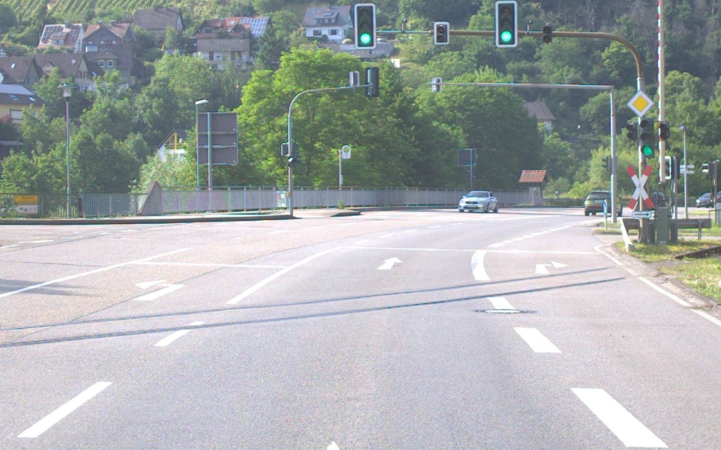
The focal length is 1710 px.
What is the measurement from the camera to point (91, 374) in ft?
46.3

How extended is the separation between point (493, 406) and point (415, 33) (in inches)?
1502

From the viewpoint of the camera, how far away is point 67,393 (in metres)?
12.8

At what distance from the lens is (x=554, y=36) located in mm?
49220

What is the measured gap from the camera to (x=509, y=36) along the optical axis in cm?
4905

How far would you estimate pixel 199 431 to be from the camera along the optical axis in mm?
10935

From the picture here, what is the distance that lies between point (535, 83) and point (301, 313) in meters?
53.4

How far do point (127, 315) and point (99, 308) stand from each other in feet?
3.51

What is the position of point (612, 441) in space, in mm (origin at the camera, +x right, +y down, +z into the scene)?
(1588, 1360, 10811)

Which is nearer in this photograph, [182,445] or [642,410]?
[182,445]

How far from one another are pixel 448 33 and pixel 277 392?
37.3m

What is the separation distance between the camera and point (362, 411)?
39.5 ft

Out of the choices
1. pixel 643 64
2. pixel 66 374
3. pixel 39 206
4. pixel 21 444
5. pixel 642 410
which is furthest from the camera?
pixel 39 206

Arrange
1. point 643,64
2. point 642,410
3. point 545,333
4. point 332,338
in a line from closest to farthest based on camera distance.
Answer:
point 642,410
point 332,338
point 545,333
point 643,64

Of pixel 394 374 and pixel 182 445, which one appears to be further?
pixel 394 374

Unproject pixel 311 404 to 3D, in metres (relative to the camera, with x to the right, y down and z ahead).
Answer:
(-0.35, 1.29, 12.38)

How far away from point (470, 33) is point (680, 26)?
637 centimetres

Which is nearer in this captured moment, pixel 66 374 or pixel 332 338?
pixel 66 374

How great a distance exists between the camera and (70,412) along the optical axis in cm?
1177

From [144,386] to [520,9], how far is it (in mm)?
37046

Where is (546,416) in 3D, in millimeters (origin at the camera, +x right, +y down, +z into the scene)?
(1297, 1330, 11987)

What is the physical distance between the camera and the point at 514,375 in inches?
570

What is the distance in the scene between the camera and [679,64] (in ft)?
166
